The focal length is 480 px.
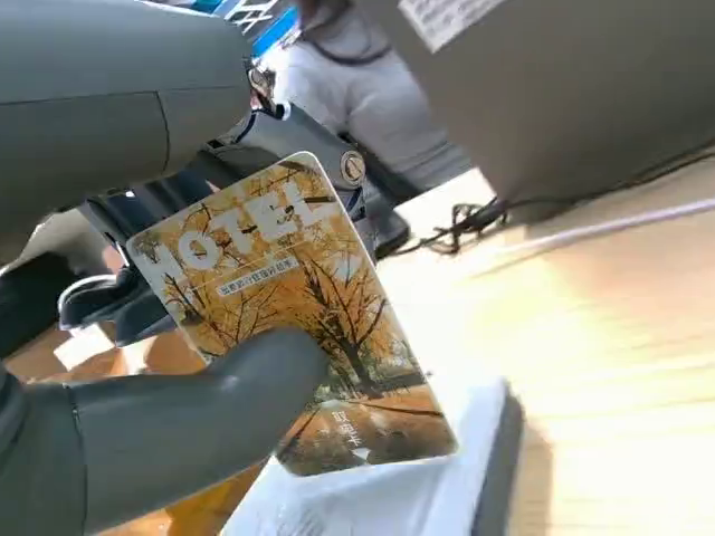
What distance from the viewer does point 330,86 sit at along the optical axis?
70.7 cm

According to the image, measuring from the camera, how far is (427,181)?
76.4 cm

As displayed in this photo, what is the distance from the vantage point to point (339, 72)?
0.704 m

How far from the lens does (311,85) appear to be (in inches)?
27.92
